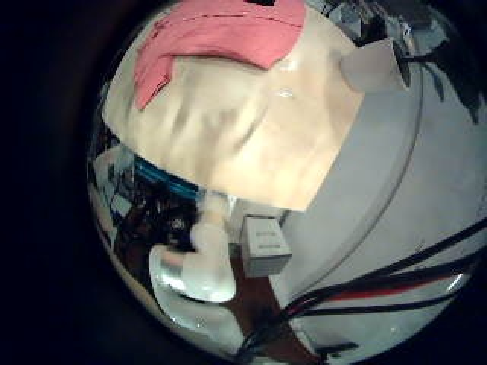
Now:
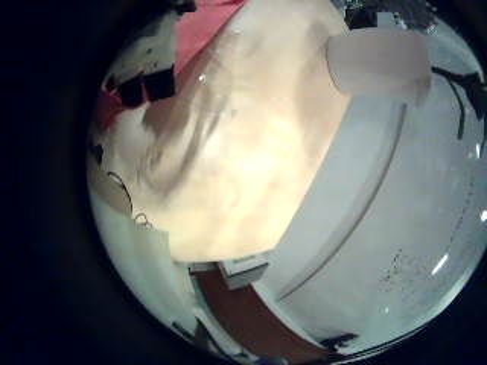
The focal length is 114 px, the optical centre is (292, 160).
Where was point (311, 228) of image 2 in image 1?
[338, 220]
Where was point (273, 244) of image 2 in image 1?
[304, 206]
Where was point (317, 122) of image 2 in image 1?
[338, 110]
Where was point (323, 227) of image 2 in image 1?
[350, 218]
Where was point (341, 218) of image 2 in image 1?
[367, 209]
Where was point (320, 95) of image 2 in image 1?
[339, 93]
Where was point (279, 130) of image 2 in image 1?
[315, 111]
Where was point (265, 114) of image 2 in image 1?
[308, 102]
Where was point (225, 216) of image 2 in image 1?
[280, 159]
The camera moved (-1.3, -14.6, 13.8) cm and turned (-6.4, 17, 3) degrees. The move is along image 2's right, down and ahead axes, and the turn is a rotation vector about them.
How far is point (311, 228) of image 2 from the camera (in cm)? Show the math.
Same point in image 1: (338, 220)
Lens distortion: too large to triangulate
Depth ≈ 74.3 cm
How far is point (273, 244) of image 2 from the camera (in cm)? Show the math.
Same point in image 1: (304, 206)
Lens distortion: too large to triangulate
Depth ≈ 33.8 cm
